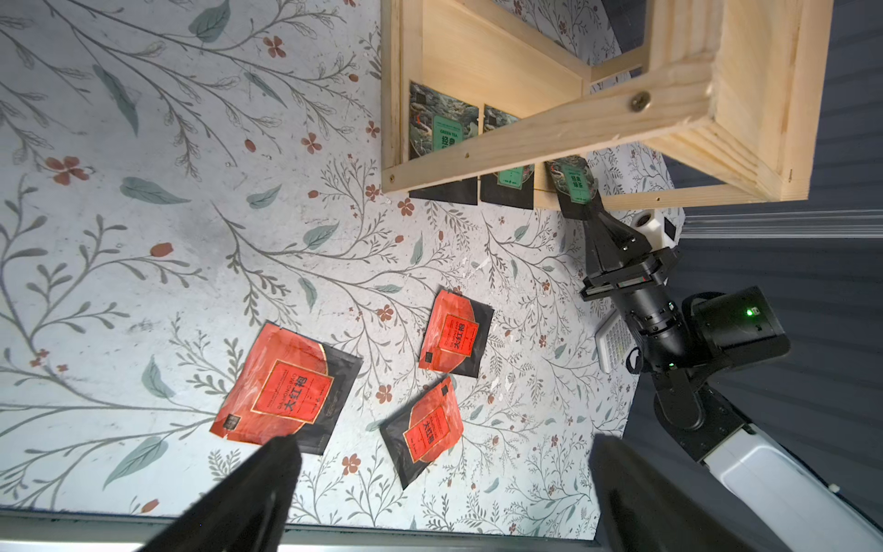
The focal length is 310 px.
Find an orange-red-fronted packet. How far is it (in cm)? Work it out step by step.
Location: (289, 393)
Edge pixels: (239, 375), (337, 417)
Apparent span = √((337 − 239)² + (417 − 375)²) = 107 px
Physical span ≈ 8.5 cm
Depth = focal length × physical span ÷ apparent span = 310 × 8.5 ÷ 107 = 24.6 cm
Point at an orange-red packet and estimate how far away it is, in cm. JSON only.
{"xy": [455, 342], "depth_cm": 33.8}
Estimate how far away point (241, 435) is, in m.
0.22
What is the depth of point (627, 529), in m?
0.08
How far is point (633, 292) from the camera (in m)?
0.34
